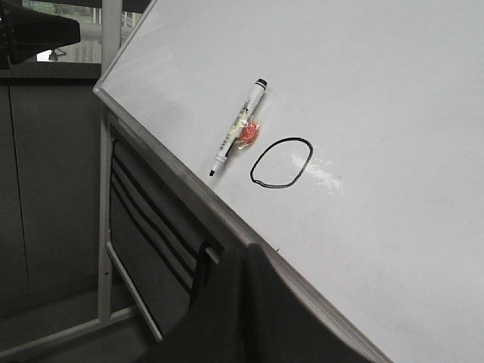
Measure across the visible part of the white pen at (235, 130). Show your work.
True span ≈ 13.7 cm
Opposite edges: (211, 175), (264, 80)
Apparent span = √((264 - 211)² + (175 - 80)²) = 109 px
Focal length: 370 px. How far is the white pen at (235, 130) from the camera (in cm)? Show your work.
Depth = focal length · true span / apparent span = 370 · 13.7 / 109 = 46.5 cm
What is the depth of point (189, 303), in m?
0.626
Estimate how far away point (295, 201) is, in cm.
39.7
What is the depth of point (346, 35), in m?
0.431
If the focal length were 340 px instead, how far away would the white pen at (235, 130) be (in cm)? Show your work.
Depth = focal length · true span / apparent span = 340 · 13.7 / 109 = 42.7 cm
